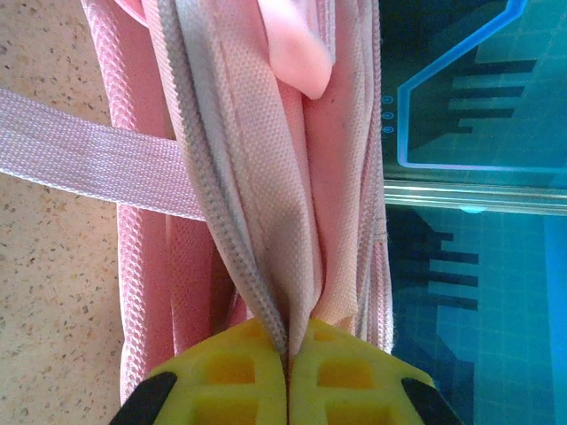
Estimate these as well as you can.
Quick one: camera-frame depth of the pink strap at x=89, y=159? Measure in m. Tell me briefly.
Estimated at 0.108 meters.

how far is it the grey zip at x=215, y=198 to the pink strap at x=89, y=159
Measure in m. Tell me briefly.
Best guess: 0.065 meters.

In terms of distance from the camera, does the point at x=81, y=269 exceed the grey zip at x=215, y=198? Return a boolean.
True

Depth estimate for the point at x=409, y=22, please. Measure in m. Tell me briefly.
0.387 meters.

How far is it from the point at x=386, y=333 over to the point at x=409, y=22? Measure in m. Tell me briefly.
Somewhere around 0.393 meters.

